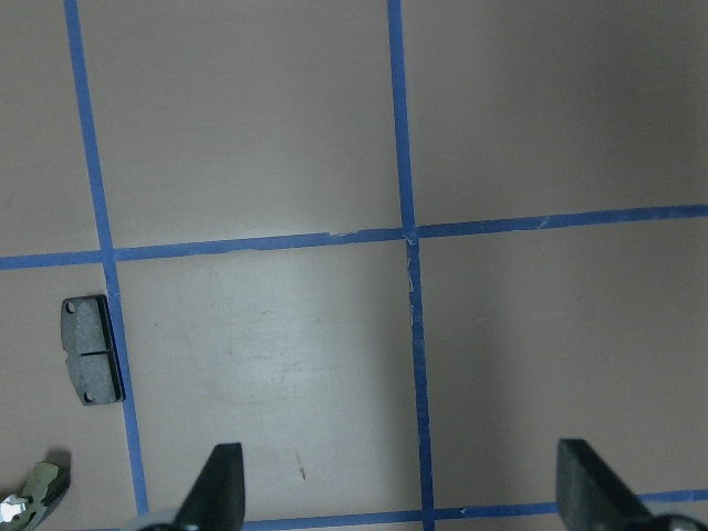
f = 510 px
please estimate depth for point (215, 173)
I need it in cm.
Around 39.8 cm.

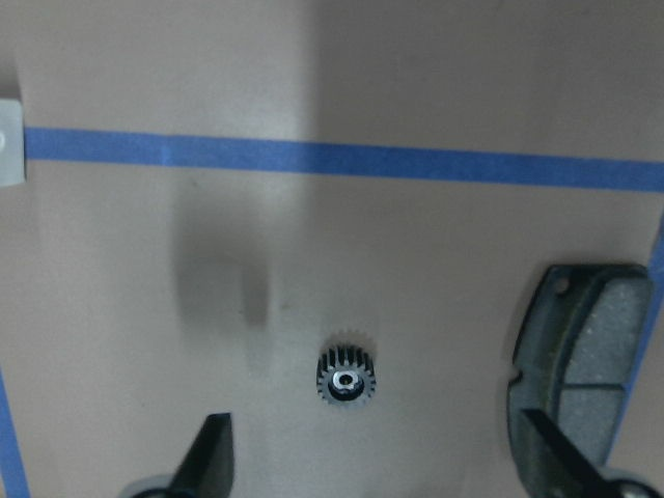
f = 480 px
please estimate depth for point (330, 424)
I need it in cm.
Around 19.3 cm.

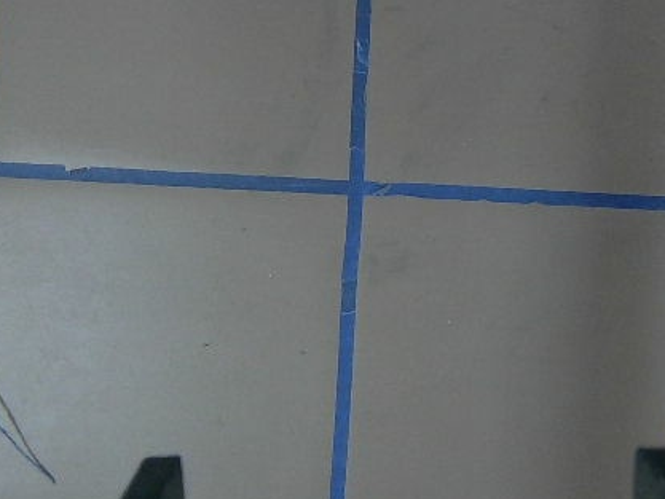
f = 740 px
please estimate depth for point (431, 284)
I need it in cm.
Around 50.2 cm.

